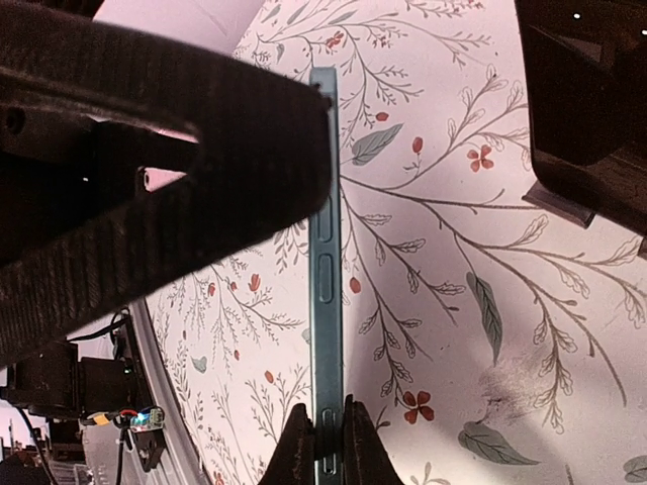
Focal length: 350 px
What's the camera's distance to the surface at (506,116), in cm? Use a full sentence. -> The camera sees the surface at (506,116) at a depth of 12.2 centimeters.
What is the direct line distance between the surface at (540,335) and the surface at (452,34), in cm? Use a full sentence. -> The direct distance between the surface at (540,335) and the surface at (452,34) works out to 14.9 centimeters.
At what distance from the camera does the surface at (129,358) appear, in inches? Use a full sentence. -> The camera sees the surface at (129,358) at a depth of 13.5 inches.
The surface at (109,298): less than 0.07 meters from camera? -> Yes
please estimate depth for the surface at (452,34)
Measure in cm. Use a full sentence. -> From the viewpoint of this photo, the surface at (452,34) is 14.9 centimeters away.
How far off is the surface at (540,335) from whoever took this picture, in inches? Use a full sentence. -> The estimated depth of the surface at (540,335) from the camera is 3.9 inches.
